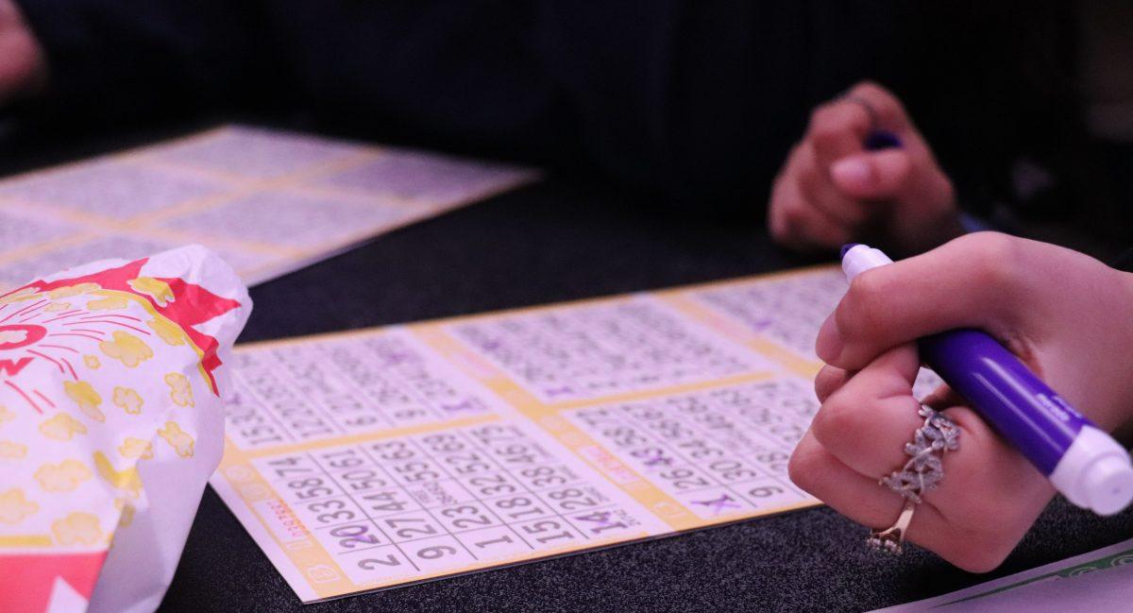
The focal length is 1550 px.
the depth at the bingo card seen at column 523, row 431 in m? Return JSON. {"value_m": 0.531}
